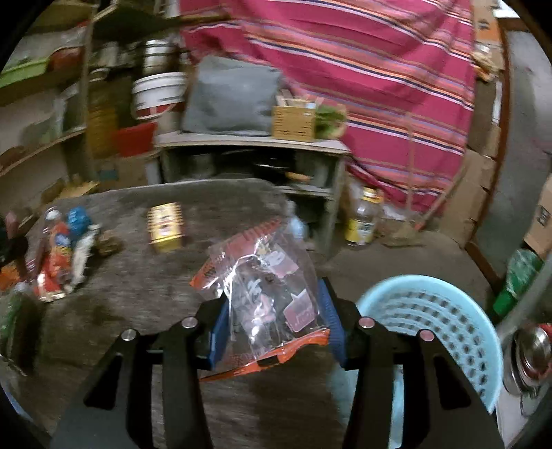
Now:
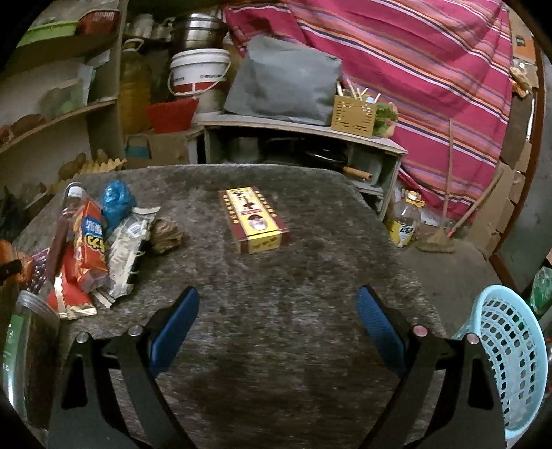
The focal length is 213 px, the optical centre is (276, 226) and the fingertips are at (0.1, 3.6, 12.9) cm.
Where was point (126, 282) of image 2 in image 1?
[80, 274]
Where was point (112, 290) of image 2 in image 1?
[73, 281]
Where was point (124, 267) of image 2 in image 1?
[80, 264]
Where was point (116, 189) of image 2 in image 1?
[78, 212]
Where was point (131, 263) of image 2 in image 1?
[83, 262]
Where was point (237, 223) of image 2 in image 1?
[150, 232]
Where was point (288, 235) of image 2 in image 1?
[188, 238]
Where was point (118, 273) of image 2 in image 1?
[76, 269]
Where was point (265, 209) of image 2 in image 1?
[177, 219]
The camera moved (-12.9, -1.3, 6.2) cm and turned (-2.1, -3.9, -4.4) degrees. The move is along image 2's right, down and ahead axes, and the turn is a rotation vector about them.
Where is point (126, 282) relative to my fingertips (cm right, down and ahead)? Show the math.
Same point in image 1: (80, 274)
Lens distortion: too large to triangulate
Estimated depth: about 16.0 cm
Right of the camera: about -14.3 cm
Down from the camera: about 5.3 cm
Offset = (right, down, depth) - fingertips = (-14.3, 5.3, 16.0) - (0.1, 3.6, 12.9) = (-14.4, 1.7, 3.1) cm
Between the fingers? no
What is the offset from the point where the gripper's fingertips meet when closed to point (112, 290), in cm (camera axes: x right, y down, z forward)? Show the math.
Same point in image 1: (73, 281)
Lens distortion: too large to triangulate
Estimated depth: about 15.9 cm
Right of the camera: about -16.5 cm
Down from the camera: about 6.4 cm
Offset = (right, down, depth) - fingertips = (-16.5, 6.4, 15.9) - (0.1, 3.6, 12.9) = (-16.6, 2.8, 3.0) cm
Between the fingers? no
